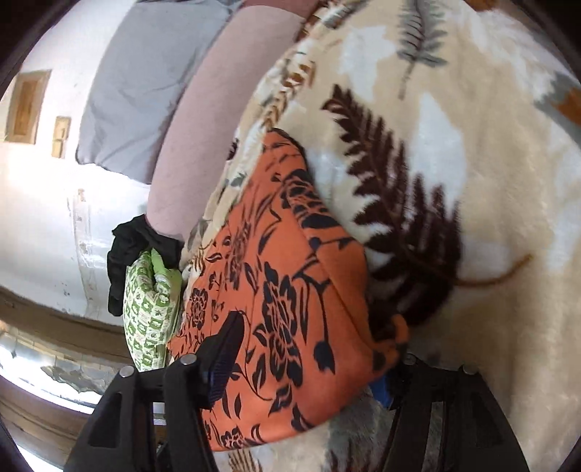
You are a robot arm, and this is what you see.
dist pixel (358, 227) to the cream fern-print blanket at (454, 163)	71 millimetres.
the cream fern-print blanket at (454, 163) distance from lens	82 millimetres.
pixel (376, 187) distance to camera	129 millimetres.
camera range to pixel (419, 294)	93 millimetres.
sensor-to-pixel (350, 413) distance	104 millimetres.
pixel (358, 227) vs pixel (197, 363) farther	Pixel (358, 227).
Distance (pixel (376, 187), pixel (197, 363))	134 millimetres.
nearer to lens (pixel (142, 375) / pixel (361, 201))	Pixel (142, 375).
